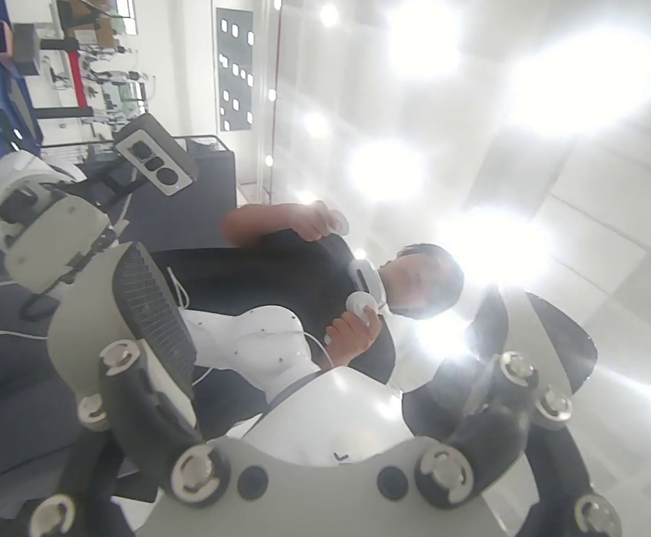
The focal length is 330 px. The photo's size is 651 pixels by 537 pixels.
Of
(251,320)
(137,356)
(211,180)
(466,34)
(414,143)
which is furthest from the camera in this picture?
(414,143)

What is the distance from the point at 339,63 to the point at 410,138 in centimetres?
233.9

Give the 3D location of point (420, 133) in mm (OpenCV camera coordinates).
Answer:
(1708, -2431, 5784)

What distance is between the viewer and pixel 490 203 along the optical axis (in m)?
5.403

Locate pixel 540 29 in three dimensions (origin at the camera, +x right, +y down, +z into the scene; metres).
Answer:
(2.896, -3.207, 4.072)

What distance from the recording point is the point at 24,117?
696 millimetres

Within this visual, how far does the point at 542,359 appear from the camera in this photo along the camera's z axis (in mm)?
83

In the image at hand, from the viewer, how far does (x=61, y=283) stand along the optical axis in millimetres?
199

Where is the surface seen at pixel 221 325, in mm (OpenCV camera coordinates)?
(-160, 87, 513)

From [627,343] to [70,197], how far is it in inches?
214.51

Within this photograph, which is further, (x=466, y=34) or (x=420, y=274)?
(x=466, y=34)

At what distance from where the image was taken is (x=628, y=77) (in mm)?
3644

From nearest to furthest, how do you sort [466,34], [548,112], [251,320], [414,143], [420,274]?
[251,320] → [420,274] → [548,112] → [466,34] → [414,143]

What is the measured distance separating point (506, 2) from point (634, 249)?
12.580 feet

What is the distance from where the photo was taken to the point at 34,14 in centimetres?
297.6

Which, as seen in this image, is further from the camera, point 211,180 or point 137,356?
point 211,180

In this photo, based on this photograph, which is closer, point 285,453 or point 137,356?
point 137,356

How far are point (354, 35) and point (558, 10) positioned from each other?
3.572 meters

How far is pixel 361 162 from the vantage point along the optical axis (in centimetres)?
691.3

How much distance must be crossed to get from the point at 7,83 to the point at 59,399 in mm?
632

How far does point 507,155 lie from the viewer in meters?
4.951

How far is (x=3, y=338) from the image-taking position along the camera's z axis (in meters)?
0.535

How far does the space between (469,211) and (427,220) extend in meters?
0.815
